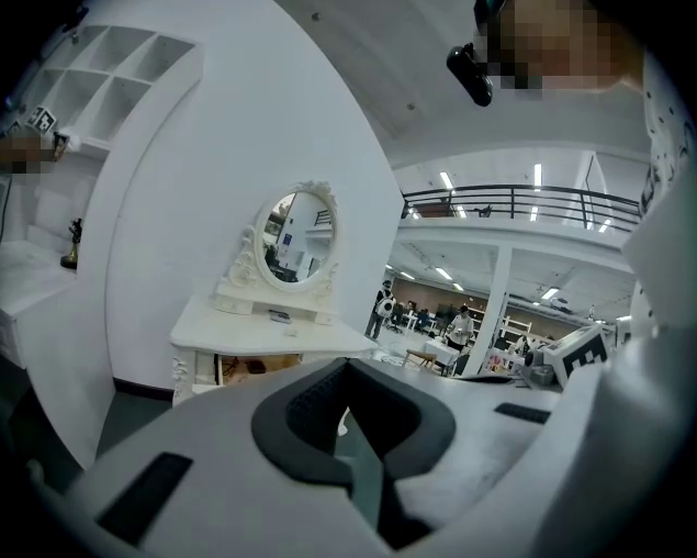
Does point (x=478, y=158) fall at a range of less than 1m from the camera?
No

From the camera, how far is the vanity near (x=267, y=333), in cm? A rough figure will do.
65cm

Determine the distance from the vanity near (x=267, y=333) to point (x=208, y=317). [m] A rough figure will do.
0.25m

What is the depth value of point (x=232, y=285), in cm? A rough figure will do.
75cm

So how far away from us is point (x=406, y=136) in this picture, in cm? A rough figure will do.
398cm

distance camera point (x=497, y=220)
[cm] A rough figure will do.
229cm

